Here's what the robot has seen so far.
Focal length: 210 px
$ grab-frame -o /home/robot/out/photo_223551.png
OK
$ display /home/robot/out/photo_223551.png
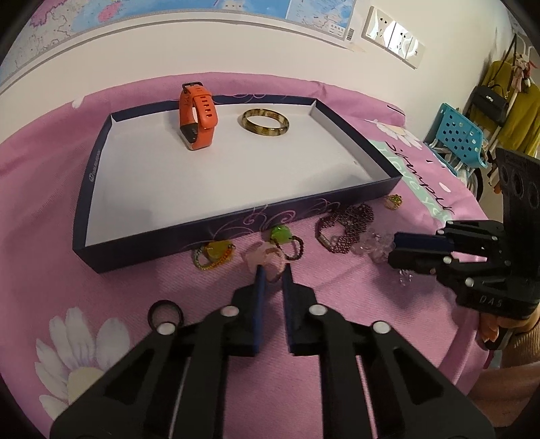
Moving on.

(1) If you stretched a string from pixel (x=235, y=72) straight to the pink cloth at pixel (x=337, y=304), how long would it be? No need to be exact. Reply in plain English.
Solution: Around 352mm, point to point.
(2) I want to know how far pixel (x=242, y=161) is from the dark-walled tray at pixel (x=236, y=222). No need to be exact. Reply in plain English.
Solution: Around 88mm, point to point.
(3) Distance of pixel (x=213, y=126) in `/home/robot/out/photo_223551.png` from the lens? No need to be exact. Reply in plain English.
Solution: 162mm.
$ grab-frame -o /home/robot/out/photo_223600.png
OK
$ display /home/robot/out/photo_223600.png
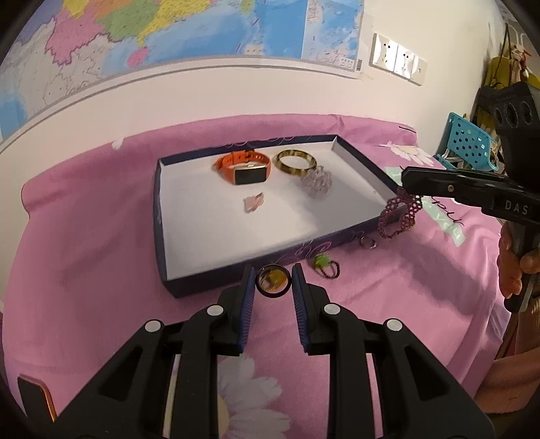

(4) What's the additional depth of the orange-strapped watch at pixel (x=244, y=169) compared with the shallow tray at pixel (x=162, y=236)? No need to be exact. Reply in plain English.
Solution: 77mm more distance.
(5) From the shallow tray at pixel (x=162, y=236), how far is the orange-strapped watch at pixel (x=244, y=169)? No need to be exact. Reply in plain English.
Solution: Roughly 127mm.
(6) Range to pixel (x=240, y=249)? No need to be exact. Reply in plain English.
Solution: It's about 193mm away.
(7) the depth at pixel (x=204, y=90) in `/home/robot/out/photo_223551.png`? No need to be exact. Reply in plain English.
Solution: 156mm, roughly.
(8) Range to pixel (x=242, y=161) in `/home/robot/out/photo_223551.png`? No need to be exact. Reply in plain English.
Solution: Somewhere near 194mm.
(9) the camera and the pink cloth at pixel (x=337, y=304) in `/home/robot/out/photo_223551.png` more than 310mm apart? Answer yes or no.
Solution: No
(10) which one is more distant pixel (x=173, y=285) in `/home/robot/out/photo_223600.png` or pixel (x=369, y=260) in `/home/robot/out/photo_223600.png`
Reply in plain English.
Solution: Pixel (x=369, y=260) in `/home/robot/out/photo_223600.png` is further.
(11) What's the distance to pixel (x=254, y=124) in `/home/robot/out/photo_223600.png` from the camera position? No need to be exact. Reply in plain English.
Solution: Its depth is about 339mm.
